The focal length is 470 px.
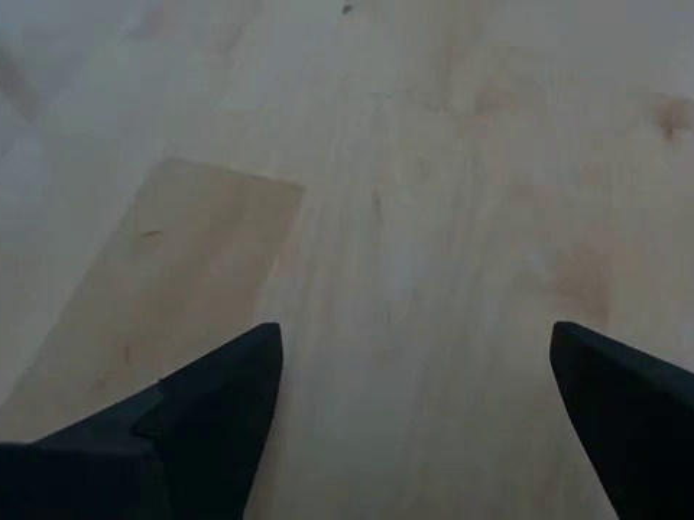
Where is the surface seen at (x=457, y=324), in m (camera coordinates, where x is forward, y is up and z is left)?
(0.123, -0.017, -0.030)

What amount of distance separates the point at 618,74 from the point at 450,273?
11.6cm

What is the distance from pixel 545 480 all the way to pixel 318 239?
3.35 inches

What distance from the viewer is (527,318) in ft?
0.406

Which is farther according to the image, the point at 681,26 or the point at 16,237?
the point at 681,26

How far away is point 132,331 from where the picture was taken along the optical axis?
124 mm

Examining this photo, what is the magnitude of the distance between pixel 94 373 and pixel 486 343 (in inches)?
3.89

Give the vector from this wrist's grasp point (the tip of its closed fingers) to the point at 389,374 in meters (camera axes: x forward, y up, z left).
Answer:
(0.008, -0.009, 0.006)

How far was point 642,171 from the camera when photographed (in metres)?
0.150

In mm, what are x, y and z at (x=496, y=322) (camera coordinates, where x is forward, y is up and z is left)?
(124, -17, -40)

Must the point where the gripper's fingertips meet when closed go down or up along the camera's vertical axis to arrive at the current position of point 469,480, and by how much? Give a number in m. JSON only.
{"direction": "down", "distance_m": 0.030}

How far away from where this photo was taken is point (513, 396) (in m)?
0.113

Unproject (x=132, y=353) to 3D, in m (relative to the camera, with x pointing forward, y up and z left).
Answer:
(0.121, -0.024, 0.054)

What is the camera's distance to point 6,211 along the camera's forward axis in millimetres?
144

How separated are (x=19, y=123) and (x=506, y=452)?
0.181m

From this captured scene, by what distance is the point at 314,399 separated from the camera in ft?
0.374

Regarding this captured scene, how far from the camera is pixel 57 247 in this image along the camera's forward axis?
137 mm

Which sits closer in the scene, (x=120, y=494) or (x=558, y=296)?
(x=120, y=494)

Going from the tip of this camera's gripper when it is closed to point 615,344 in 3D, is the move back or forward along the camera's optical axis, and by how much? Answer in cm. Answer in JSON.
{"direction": "back", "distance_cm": 2.2}

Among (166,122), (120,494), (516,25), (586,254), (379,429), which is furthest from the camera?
(516,25)

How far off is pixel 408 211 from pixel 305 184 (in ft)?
0.109

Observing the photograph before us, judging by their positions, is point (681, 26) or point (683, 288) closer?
point (683, 288)

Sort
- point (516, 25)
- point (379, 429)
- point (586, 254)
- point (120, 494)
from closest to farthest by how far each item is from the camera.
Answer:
point (120, 494), point (379, 429), point (586, 254), point (516, 25)

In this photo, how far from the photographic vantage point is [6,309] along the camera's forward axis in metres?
0.127

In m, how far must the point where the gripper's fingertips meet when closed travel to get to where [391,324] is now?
0.016

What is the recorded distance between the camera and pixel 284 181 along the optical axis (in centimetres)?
14.9

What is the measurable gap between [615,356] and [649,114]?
125 millimetres
